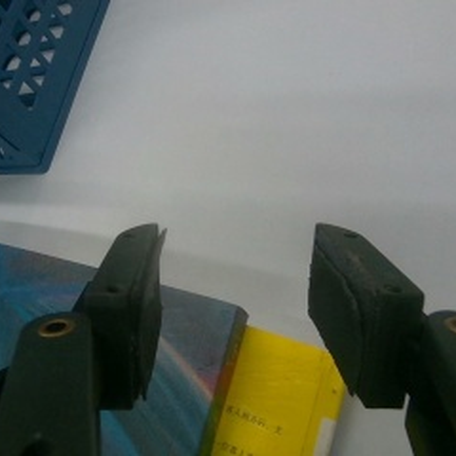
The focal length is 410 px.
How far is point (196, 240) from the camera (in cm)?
18.9
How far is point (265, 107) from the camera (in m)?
0.206
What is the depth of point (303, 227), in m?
0.175
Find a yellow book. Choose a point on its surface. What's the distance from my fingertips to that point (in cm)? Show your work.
Where the fingertips would meet: pixel (231, 260), depth ≈ 11.2 cm
Yellow book: pixel (287, 386), depth ≈ 13.7 cm
Forward = object depth - fingertip depth = 13.7 - 11.2 = 2.5 cm
Right of the fingertips ≈ 2.1 cm
Down from the fingertips ≈ 4.4 cm
Straight-line distance = sqrt(forward^2 + right^2 + down^2) = sqrt(2.5^2 + 2.1^2 + 4.4^2) = 5.5 cm
